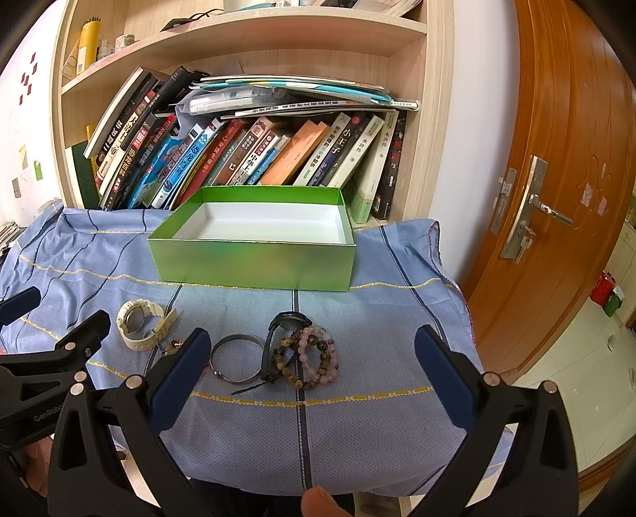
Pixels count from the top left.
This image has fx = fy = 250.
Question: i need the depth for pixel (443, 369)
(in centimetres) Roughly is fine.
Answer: 8

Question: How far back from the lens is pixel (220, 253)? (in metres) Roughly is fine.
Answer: 0.28

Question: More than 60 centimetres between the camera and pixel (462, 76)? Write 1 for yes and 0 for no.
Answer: 0

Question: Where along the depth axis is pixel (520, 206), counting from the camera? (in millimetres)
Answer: 298

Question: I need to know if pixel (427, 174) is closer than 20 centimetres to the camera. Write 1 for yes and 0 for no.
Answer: 0

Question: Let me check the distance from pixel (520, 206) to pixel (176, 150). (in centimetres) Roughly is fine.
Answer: 65

